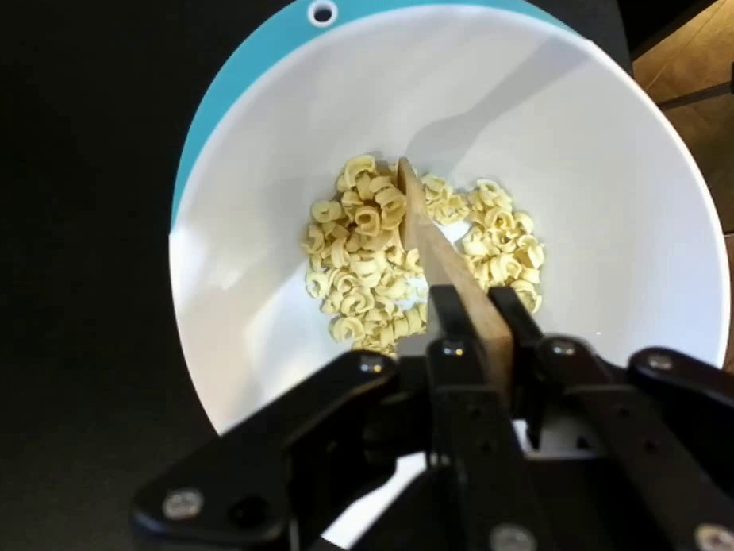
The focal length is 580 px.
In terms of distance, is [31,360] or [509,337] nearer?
[509,337]

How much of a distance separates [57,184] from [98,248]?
5.8 cm

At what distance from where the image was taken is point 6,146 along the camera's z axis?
45.1cm

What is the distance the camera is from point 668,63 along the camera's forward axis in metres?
1.257

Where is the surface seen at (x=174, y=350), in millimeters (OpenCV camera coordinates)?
(-150, 59, 456)

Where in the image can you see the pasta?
[364,267]

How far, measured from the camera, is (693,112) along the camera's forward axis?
1258mm

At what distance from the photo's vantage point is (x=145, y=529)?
3.09 inches

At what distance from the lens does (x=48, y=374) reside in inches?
17.92

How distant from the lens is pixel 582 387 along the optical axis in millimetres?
108

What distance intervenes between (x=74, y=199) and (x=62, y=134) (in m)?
0.051

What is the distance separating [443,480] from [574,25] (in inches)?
17.93

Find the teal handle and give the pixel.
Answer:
(241, 81)

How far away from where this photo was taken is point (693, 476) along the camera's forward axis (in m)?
0.080

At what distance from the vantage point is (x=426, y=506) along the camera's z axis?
0.086 meters

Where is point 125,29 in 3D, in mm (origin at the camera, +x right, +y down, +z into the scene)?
(-185, -189, 449)

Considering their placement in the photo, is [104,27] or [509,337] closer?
[509,337]

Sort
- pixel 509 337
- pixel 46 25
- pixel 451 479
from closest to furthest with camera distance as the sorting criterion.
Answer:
pixel 451 479 < pixel 509 337 < pixel 46 25

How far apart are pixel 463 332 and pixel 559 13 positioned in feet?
1.323
